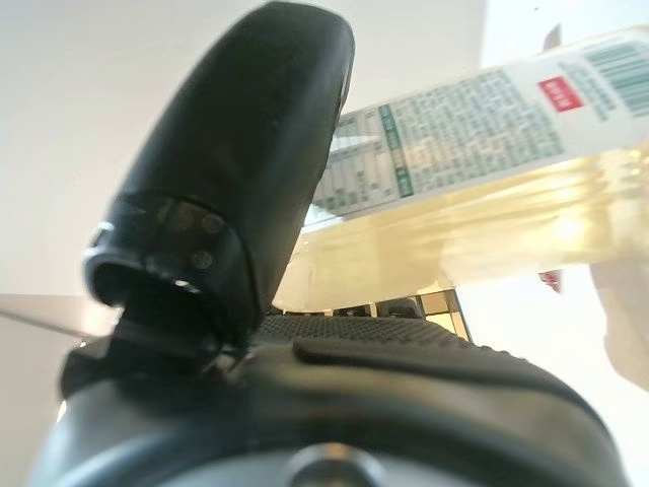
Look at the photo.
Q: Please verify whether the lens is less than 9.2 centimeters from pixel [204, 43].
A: no
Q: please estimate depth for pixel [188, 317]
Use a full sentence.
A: The depth of pixel [188, 317] is 5.6 centimeters.
